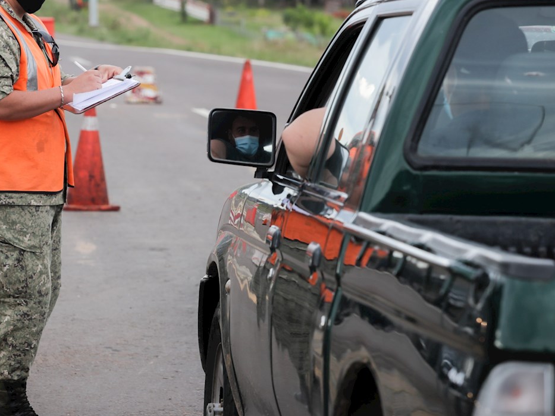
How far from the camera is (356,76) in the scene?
11.1 feet

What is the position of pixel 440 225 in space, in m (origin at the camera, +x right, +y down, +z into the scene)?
(0.38, 0.04, 2.80)

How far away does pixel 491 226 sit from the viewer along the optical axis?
2815 mm

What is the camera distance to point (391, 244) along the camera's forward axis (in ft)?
7.99

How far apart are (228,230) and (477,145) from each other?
1538 mm

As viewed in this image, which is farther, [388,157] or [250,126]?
[250,126]

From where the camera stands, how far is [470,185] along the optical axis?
2.82m

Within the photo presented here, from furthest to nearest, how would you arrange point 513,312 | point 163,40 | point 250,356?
point 163,40, point 250,356, point 513,312

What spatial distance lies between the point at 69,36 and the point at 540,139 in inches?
1711

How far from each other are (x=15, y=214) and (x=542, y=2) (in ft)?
9.06

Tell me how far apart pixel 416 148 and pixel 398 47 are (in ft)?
1.04

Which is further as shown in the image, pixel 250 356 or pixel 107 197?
pixel 107 197

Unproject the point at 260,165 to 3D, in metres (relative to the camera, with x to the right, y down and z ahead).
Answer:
(-0.06, -0.14, 4.07)

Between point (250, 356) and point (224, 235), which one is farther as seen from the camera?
point (224, 235)

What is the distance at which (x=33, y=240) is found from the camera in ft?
16.6

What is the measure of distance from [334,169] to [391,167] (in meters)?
0.49

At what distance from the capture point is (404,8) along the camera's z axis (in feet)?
10.4

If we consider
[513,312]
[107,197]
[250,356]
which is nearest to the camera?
[513,312]

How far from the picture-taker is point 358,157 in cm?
296

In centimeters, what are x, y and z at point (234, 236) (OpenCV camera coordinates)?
(-15, 10, 412)

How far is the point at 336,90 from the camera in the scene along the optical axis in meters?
3.53

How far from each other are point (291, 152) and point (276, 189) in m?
0.18

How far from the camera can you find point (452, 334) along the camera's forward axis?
6.82 ft
